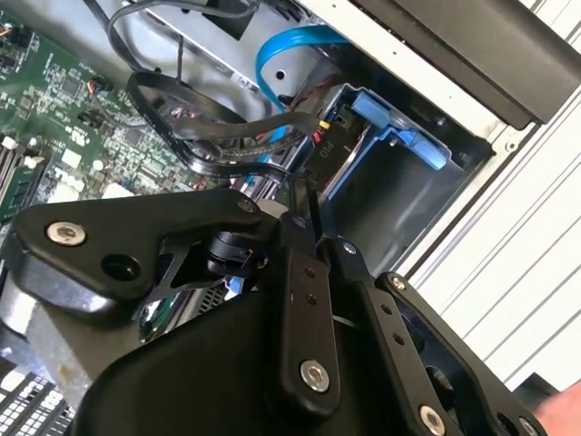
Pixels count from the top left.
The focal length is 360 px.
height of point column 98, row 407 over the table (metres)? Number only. 0.271
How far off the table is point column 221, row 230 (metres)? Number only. 0.214
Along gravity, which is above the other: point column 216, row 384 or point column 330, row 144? point column 216, row 384
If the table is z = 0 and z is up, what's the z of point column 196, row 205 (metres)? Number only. 0.213
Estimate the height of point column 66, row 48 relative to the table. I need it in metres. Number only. 0.000
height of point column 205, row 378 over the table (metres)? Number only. 0.260
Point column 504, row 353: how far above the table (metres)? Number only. 0.000
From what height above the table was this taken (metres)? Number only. 0.312
